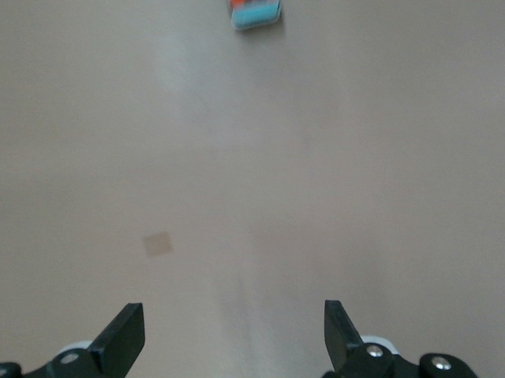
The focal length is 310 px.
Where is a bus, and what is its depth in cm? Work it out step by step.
Pixel: (256, 13)
Edge pixels: (230, 15), (280, 15)
Size in the image = 280 − 230 = 50 px
Actual size ≈ 5.3 cm
Depth = focal length × actual size ÷ size in the image = 310 × 5.3 ÷ 50 = 32.9 cm
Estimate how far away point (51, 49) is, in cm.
33.2
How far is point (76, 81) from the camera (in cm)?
33.3
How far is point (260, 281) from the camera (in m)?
0.338
